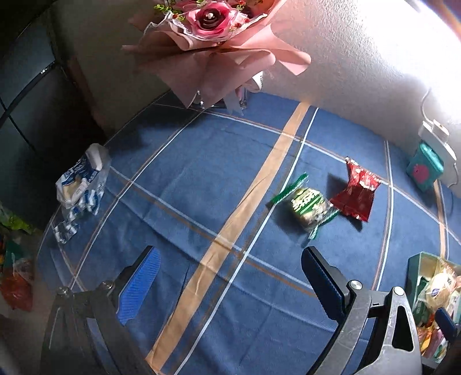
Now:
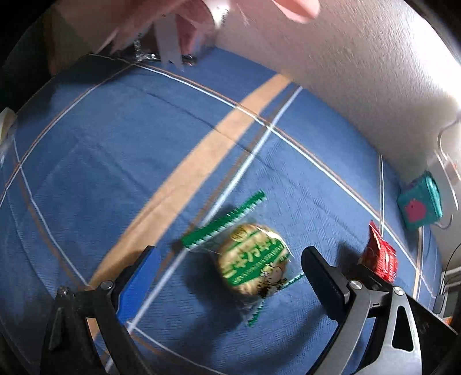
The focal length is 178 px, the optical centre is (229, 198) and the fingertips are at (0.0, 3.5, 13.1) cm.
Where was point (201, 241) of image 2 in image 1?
[281, 199]
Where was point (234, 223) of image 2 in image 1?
[295, 189]
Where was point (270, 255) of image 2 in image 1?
[315, 200]
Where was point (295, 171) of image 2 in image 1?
[322, 163]
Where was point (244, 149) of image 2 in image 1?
[292, 156]
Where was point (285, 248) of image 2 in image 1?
[323, 196]
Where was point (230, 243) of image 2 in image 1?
[295, 195]
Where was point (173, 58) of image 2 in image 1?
[234, 106]
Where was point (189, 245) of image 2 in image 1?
[276, 202]
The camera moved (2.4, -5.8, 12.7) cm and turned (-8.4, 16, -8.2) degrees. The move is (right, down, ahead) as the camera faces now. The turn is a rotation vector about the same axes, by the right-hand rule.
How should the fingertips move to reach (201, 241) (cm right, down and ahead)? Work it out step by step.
In image 1: (281, 199)
Lens distortion: small
Without the rotation = (281, 199) rotated by (8.4, -16, 8.2) degrees = (231, 177)
Shift in y = 177 − 241 = -64 px
Pixels from centre = 177 − 198 = -21 px
Depth = (focal length × move down − pixels from centre × move ahead) / shift = (178 × (-5.8) − (-21) × 12.7) / (-64) = (-1032.4 − (-266.7)) / (-64) = -765.7 / (-64) = 12.0 cm
Right of the camera = (x − centre x) × depth / focal length = (201 − 229) × 12.0 / 178 = -1.9 cm
Down from the camera = (y − centre y) × depth / focal length = (241 − 198) × 12.0 / 178 = 2.9 cm
Offset = (right, down, depth) − fingertips = (-1.9, 2.9, 12.0) − (0.0, 3.5, 13.1) = (-1.9, -0.6, -1.1) cm
Is that point where the fingertips would close? yes
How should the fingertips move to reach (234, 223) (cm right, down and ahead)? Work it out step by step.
In image 1: (295, 189)
Lens distortion: small
Without the rotation = (295, 189) rotated by (8.4, -16, 8.2) degrees = (246, 169)
Shift in y = 169 − 223 = -54 px
Pixels from centre = 169 − 198 = -29 px
Depth = (focal length × move down − pixels from centre × move ahead) / shift = (178 × (-5.8) − (-29) × 12.7) / (-54) = (-1032.4 − (-368.3)) / (-54) = -664.1 / (-54) = 12.3 cm
Right of the camera = (x − centre x) × depth / focal length = (234 − 229) × 12.3 / 178 = 0.3 cm
Down from the camera = (y − centre y) × depth / focal length = (223 − 198) × 12.3 / 178 = 1.7 cm
Offset = (right, down, depth) − fingertips = (0.3, 1.7, 12.3) − (0.0, 3.5, 13.1) = (0.3, -1.8, -0.8) cm
Is that point where the fingertips would close? no
